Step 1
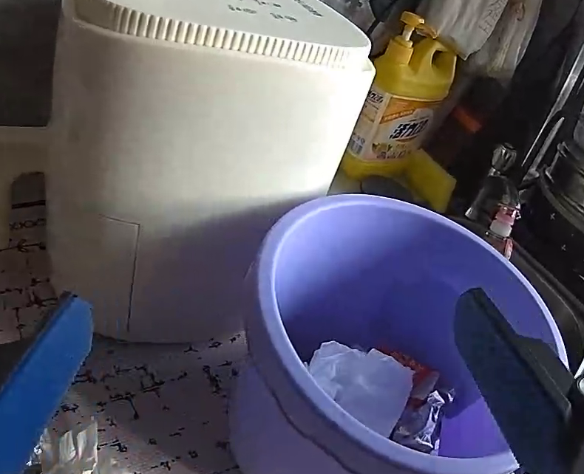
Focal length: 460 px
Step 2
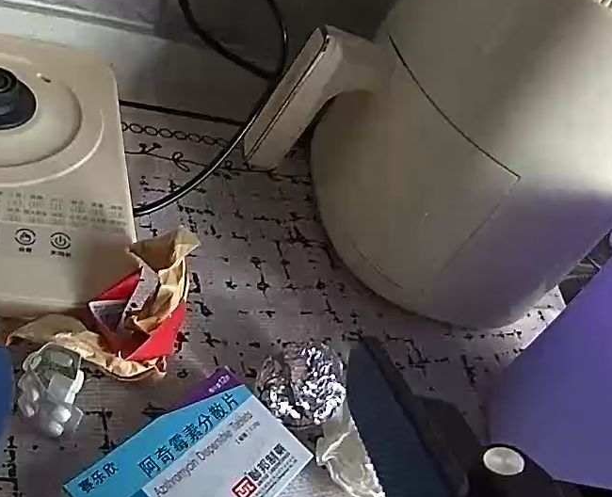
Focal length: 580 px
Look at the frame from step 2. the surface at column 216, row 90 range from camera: 0.452 metres
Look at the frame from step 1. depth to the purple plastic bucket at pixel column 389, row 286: 0.334 metres
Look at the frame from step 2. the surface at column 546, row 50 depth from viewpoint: 0.280 metres
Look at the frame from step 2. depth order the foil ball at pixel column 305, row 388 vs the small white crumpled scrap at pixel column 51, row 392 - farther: The foil ball
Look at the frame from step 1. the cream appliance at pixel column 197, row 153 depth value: 0.234 metres
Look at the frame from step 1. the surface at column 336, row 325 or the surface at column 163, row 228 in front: The surface at column 163, row 228
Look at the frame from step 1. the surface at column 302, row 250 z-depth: 0.276 metres
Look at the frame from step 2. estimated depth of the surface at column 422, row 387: 0.374 metres
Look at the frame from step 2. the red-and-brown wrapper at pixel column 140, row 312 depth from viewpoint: 0.251 metres
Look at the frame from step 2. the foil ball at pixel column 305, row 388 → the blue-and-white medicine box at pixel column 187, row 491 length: 0.081 metres
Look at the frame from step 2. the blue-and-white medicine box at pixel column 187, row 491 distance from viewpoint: 0.225 metres
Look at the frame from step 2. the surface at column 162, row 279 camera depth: 0.259 metres
